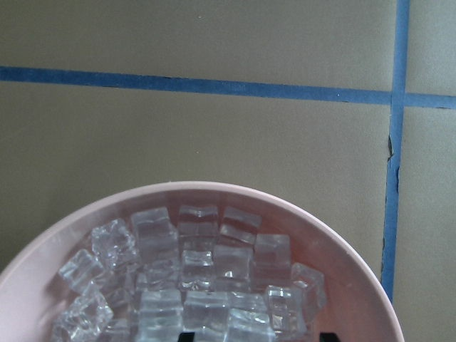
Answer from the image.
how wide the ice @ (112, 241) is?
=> 22 mm
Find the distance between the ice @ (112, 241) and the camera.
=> 184 mm
